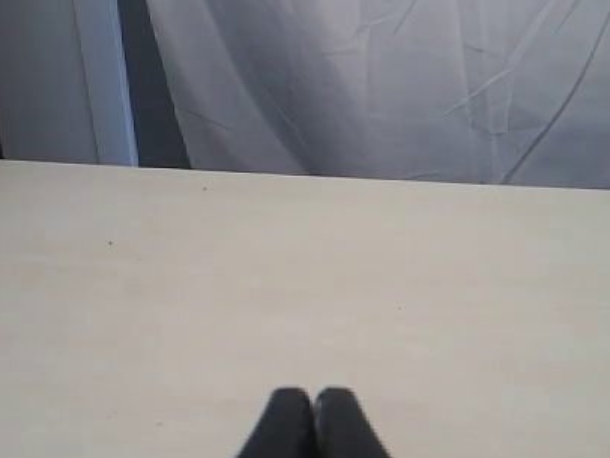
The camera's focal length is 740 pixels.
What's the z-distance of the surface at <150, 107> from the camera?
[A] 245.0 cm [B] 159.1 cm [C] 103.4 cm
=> [C]
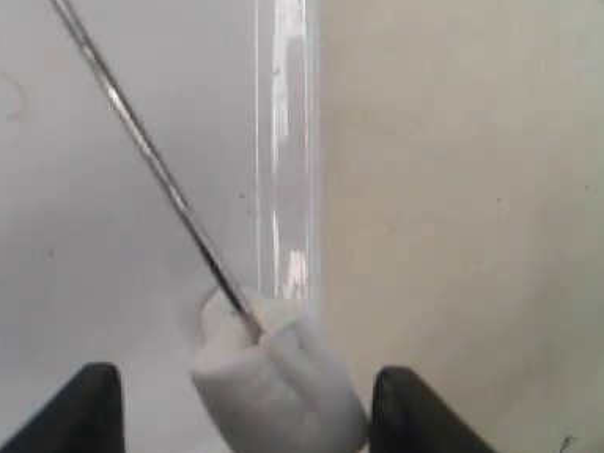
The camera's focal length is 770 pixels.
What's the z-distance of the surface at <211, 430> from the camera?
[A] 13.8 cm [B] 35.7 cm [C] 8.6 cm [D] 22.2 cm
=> [D]
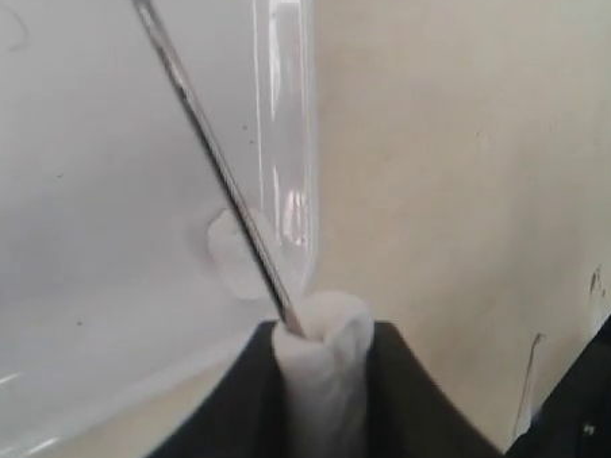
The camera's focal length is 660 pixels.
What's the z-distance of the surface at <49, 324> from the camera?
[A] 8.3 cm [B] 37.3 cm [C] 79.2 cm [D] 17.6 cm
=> [D]
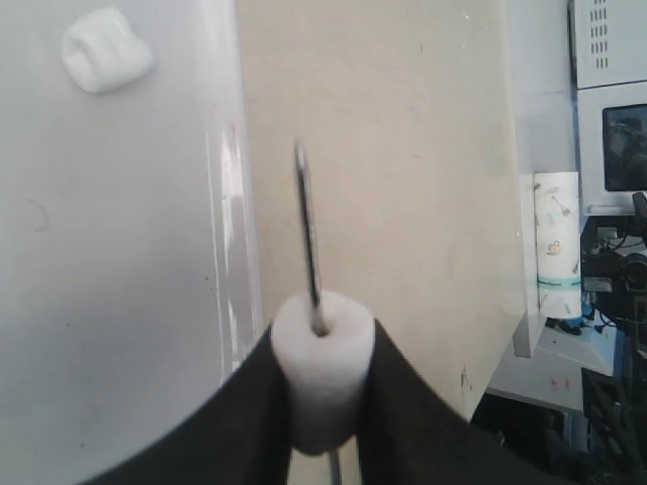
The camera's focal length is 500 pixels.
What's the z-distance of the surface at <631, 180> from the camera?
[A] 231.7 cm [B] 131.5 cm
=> [B]
